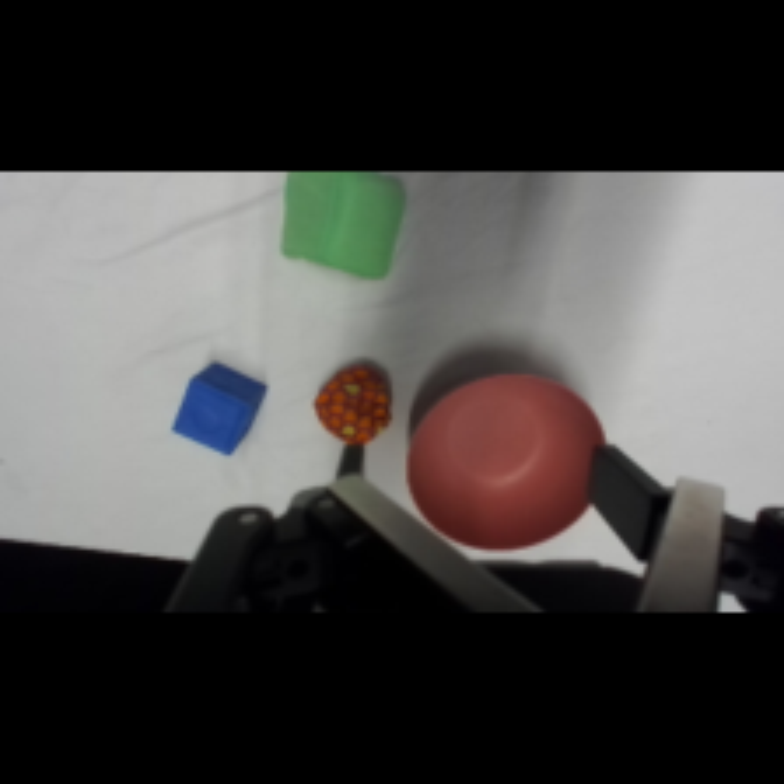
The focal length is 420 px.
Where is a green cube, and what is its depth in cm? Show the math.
Position in the image: (344, 222)
Edges: (286, 219), (398, 227)
Apparent size = √((398 - 286)² + (227 - 219)²) = 112 px
Real size ≈ 9.3 cm
Distance from the camera = focal length × real size / apparent size = 420 × 9.3 / 112 = 34.9 cm
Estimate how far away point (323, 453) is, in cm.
44.2
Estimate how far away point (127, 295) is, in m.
0.391
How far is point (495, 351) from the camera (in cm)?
40.6
